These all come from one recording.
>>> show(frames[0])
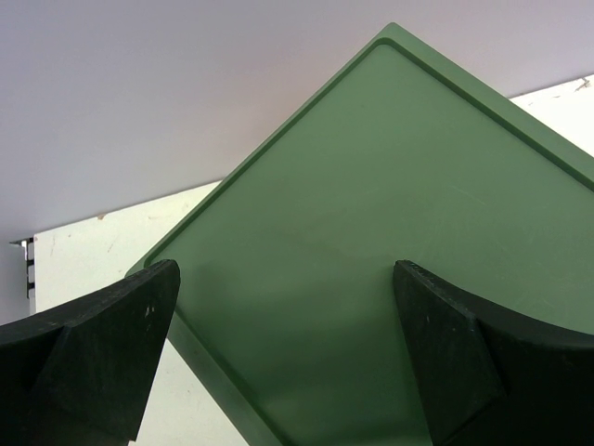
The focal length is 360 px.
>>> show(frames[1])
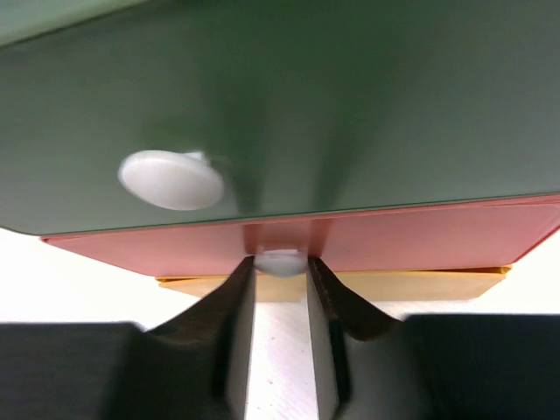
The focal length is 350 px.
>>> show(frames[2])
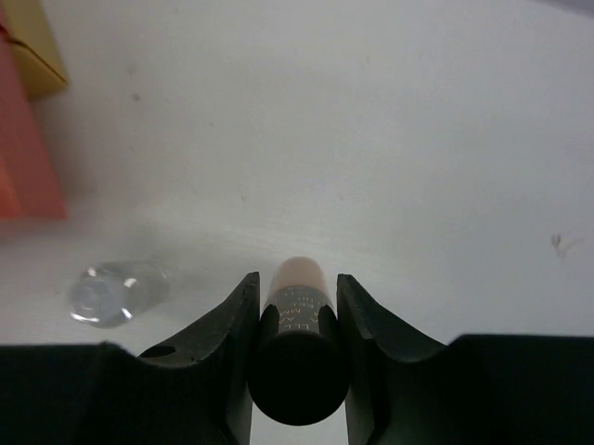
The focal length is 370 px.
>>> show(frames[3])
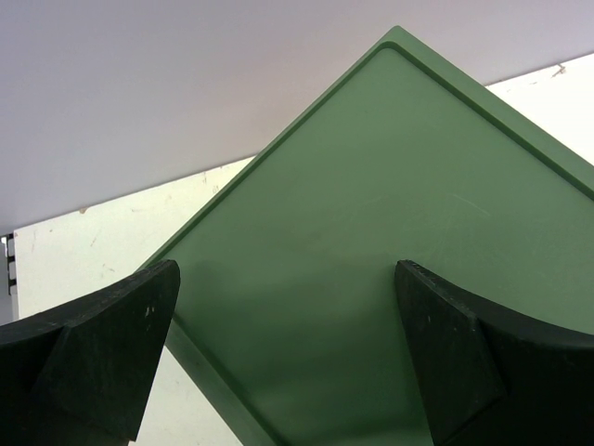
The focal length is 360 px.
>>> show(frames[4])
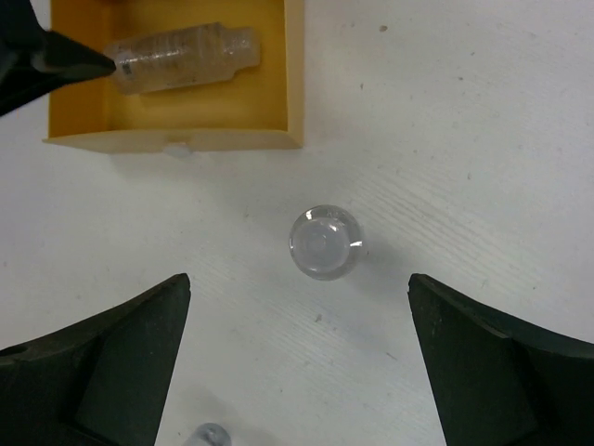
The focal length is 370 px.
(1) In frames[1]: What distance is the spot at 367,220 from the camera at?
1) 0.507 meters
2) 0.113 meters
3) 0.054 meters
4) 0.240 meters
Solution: 2
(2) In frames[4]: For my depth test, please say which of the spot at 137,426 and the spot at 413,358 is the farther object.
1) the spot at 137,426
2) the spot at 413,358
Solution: 2
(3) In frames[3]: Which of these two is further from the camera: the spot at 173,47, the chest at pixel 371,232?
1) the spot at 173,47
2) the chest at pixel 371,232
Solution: 1
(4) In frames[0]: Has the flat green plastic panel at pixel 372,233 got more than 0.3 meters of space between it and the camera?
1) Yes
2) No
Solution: 2
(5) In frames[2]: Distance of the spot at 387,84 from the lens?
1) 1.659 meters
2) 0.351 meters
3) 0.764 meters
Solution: 2
